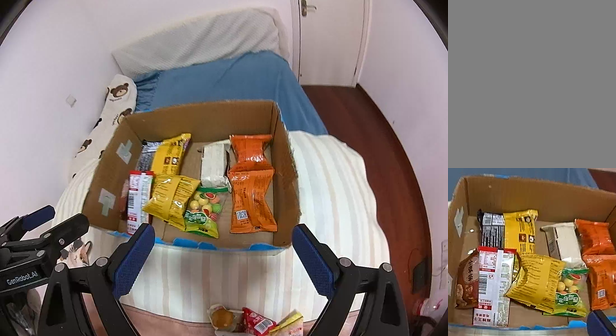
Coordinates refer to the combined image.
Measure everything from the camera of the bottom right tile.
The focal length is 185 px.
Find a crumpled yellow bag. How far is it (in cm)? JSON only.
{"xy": [536, 283], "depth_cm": 25.4}
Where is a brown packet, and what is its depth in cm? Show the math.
Location: (467, 283)
Edge pixels: (465, 308), (467, 256)
Size in pixels = sqrt((467 - 465)^2 + (308 - 256)^2) = 52 px
True size: about 7.9 cm
Depth = focal length * true size / size in pixels = 185 * 7.9 / 52 = 28.1 cm
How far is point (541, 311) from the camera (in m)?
0.280
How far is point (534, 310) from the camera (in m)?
0.280
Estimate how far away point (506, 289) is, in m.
0.261
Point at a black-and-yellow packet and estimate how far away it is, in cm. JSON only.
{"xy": [511, 232], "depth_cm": 30.1}
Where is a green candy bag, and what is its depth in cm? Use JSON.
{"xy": [571, 292], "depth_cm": 27.4}
